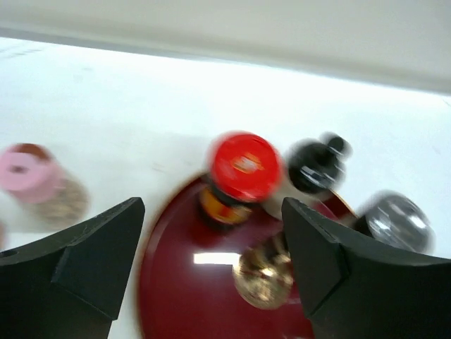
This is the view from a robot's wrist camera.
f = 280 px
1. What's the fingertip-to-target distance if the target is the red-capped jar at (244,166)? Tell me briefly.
3.9 inches in a straight line.
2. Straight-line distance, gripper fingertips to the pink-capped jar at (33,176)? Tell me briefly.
Roughly 7.1 inches.
